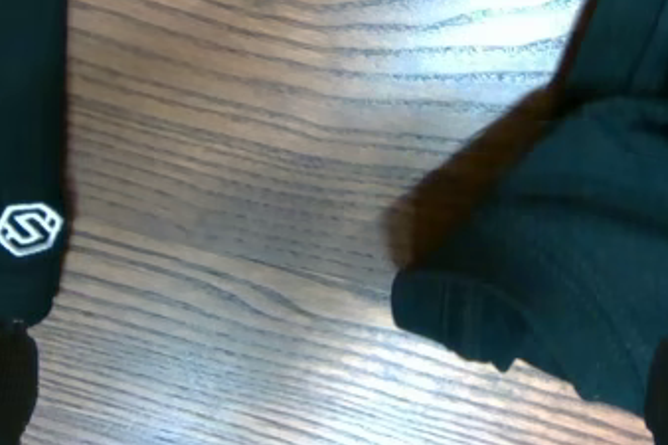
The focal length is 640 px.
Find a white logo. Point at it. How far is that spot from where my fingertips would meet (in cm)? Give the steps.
Where the fingertips would meet: pixel (341, 358), depth ≈ 9.5 cm
White logo: pixel (30, 226), depth ≈ 20.2 cm
Ahead = object depth - fingertip depth = 20.2 - 9.5 = 10.7 cm
Right of the fingertips ≈ -10.0 cm
Down from the fingertips ≈ -0.4 cm
Distance = √(ahead² + right² + down²) = √(10.7² + (-10.0)² + (-0.4)²) = 14.7 cm
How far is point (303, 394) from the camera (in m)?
0.227
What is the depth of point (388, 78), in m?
0.210
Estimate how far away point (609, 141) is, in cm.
20.6
